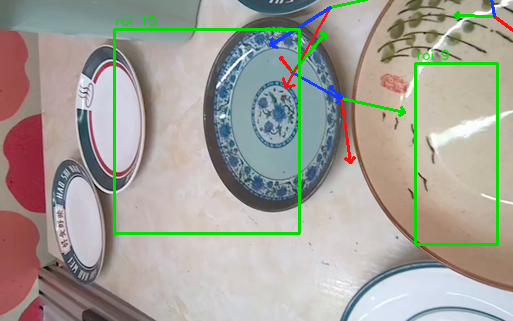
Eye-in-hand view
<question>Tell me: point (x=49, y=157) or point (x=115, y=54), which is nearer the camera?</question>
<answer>point (x=115, y=54)</answer>
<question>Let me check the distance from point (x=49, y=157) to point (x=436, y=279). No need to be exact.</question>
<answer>662 mm</answer>
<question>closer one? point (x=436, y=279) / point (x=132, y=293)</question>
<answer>point (x=436, y=279)</answer>
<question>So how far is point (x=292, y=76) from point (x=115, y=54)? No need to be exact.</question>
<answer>271 mm</answer>
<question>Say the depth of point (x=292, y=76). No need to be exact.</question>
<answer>304 mm</answer>
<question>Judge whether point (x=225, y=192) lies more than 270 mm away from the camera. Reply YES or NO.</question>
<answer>YES</answer>
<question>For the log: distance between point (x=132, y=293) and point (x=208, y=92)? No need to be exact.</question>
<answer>307 mm</answer>
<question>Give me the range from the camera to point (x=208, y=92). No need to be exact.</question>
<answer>355 mm</answer>
